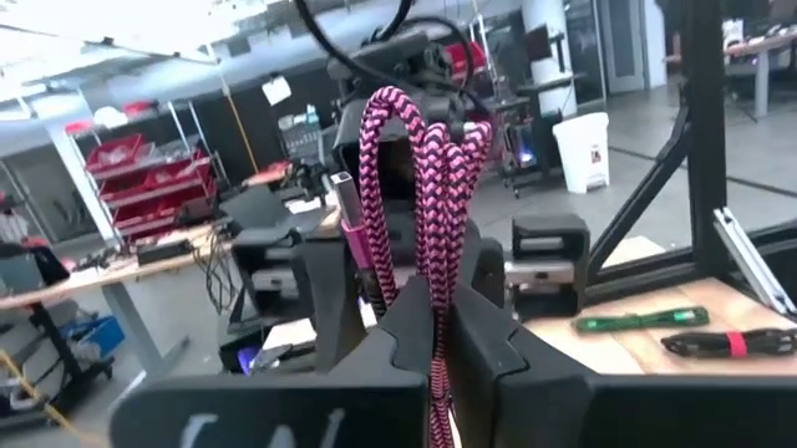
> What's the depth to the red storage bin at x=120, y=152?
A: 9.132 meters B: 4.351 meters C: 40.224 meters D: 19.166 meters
B
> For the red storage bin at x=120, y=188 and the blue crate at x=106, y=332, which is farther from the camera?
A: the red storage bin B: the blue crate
A
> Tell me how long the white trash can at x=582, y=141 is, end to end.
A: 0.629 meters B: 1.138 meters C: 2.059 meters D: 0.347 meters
A
